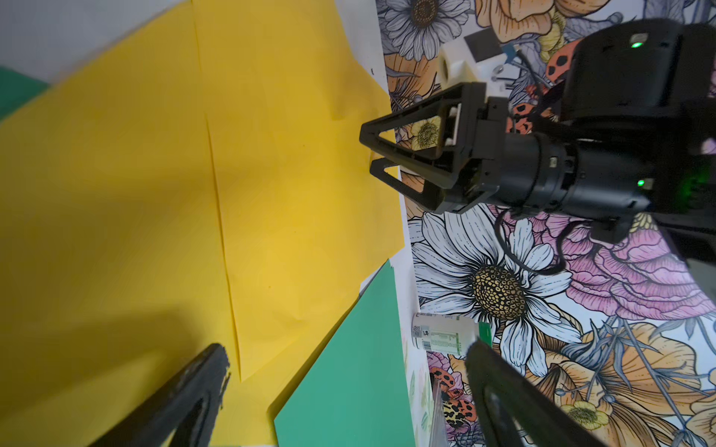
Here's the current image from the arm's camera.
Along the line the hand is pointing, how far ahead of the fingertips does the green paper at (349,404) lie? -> Approx. 5.2 cm.
